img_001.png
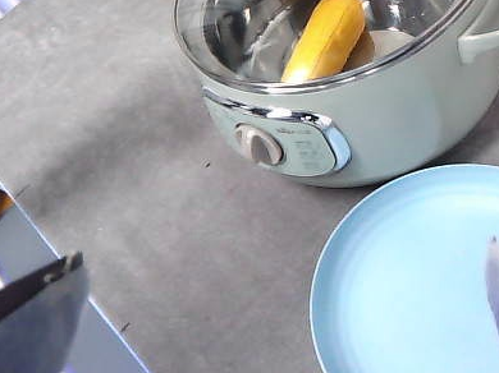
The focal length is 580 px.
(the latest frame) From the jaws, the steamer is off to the right as seen in the photo.
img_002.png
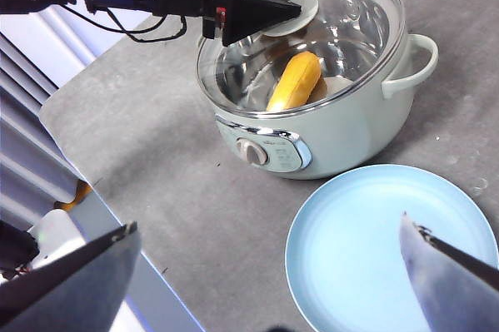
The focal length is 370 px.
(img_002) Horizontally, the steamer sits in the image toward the right.
